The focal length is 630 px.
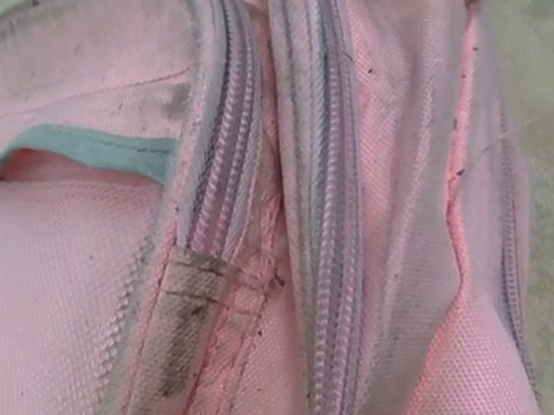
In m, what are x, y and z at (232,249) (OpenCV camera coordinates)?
(-0.008, 0.008, 0.119)

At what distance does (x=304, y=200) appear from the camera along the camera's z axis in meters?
0.106

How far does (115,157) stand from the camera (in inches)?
5.72

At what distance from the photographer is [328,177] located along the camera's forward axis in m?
0.106

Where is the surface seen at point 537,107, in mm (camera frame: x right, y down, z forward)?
(113, -43, 268)

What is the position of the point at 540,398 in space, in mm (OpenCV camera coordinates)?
(91, 66, 205)

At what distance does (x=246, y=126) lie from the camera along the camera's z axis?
0.122 meters

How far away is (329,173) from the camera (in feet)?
0.348

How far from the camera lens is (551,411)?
20.2 cm

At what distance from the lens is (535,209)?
24.3 cm

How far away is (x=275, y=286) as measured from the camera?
0.403 ft

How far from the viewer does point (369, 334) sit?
0.099 m
